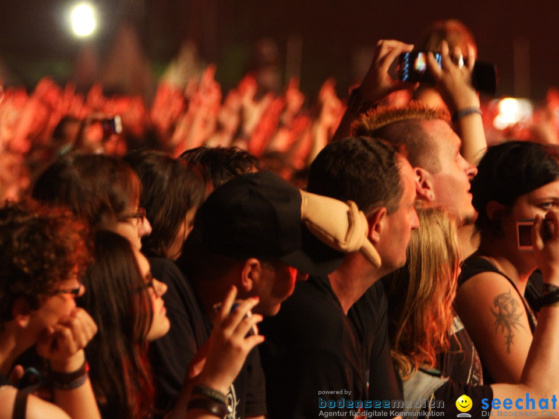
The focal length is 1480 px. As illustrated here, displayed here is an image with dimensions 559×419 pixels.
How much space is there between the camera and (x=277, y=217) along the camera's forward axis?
12.7 feet

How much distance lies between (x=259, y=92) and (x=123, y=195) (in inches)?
635

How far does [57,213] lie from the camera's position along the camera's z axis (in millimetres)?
3702

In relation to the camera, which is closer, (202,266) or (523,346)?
(202,266)

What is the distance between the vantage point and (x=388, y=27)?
3200cm

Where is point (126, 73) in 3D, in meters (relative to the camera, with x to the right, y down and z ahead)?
(-2.49, -2.21, 24.14)

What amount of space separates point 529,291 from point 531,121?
38.4 ft

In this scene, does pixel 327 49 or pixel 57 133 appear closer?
pixel 57 133

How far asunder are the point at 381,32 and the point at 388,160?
27326mm

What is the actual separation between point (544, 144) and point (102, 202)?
2217 millimetres

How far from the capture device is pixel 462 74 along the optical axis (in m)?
6.83

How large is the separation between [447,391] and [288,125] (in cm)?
1041

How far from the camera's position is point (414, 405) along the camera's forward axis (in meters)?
4.84

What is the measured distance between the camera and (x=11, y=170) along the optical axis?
1076cm

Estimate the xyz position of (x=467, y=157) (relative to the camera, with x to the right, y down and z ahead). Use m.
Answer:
(0.88, -0.24, 6.94)

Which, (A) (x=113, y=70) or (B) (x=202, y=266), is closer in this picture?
(B) (x=202, y=266)

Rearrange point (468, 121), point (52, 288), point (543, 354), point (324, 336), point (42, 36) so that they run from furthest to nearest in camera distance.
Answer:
point (42, 36), point (468, 121), point (543, 354), point (324, 336), point (52, 288)

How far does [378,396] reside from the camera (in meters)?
4.50

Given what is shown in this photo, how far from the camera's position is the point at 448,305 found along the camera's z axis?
506 centimetres

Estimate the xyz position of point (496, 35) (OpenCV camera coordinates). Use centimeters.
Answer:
(486, -390, 3313)

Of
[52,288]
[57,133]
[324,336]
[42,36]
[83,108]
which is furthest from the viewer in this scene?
[42,36]

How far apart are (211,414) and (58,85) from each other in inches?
839

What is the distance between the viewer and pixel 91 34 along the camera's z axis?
25.9 meters
